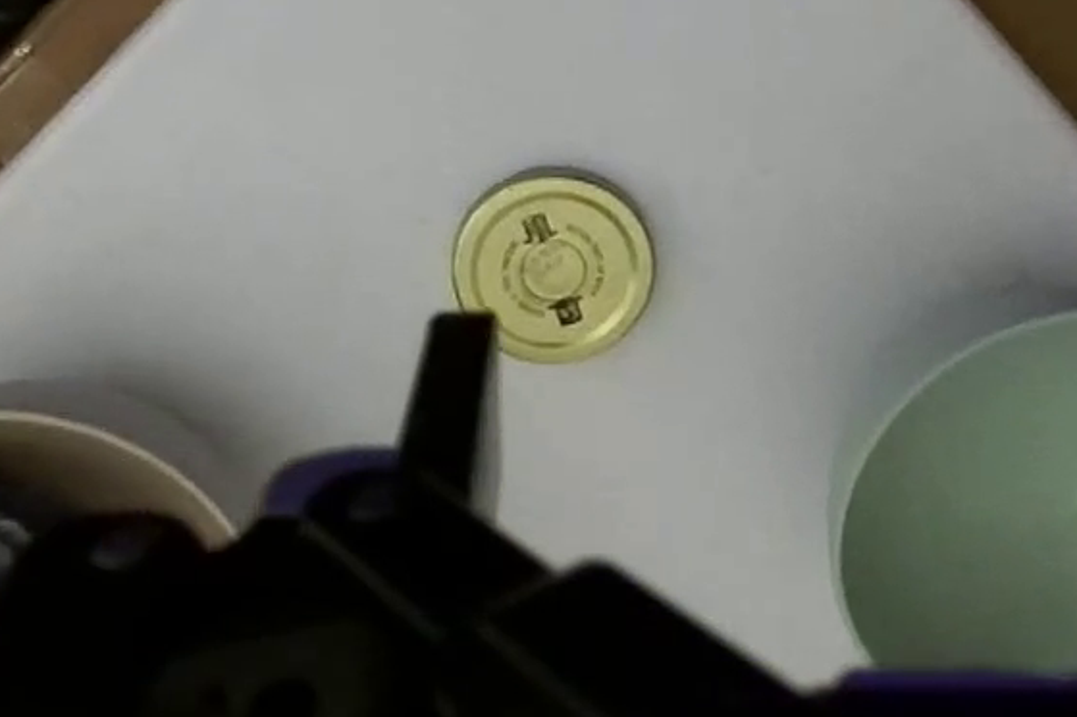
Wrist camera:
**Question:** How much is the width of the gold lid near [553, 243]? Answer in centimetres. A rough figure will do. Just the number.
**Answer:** 6

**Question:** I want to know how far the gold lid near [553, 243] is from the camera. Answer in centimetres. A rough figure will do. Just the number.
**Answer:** 46

